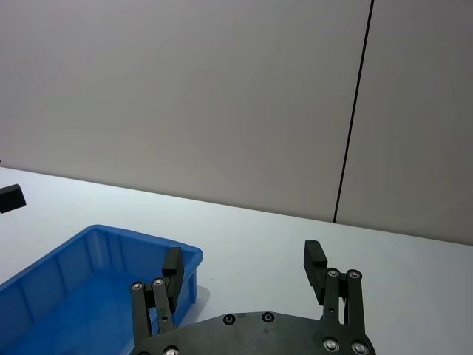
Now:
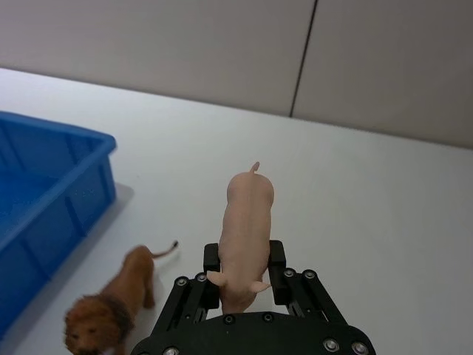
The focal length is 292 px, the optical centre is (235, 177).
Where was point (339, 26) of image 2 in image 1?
[369, 153]
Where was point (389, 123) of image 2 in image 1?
[426, 228]
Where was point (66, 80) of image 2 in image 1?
[148, 193]
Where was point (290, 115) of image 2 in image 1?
[334, 221]
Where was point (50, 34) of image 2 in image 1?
[141, 160]
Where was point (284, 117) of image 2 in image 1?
[329, 222]
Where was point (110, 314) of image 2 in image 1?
out of view
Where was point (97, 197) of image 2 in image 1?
[186, 298]
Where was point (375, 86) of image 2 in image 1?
[407, 196]
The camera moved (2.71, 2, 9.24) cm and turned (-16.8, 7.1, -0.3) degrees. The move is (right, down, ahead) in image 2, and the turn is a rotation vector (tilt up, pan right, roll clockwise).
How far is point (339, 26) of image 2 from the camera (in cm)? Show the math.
Match in image 1: (369, 153)
Lens distortion: small
Corrected for the turn = (369, 153) rotated by (16.8, -7.1, 0.3) degrees = (335, 66)
Shift in y = 66 - 26 = 40 px
Pixels from centre = 66 - 177 = -111 px
Depth = (focal length × move down - pixels from centre × move ahead) / shift = (292 × 2 - (-111) × 9.24) / 40 = (584 - (-1025.64)) / 40 = 1609.64 / 40 = 40.2 cm
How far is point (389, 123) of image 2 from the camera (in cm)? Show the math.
Match in image 1: (426, 228)
Lens distortion: small
Corrected for the turn = (426, 228) rotated by (16.8, -7.1, 0.3) degrees = (377, 142)
Shift in y = 142 - 123 = 19 px
Pixels from centre = 142 - 177 = -35 px
Depth = (focal length × move down - pixels from centre × move ahead) / shift = (292 × 2 - (-35) × 9.24) / 19 = (584 - (-323.4)) / 19 = 907.4 / 19 = 47.8 cm
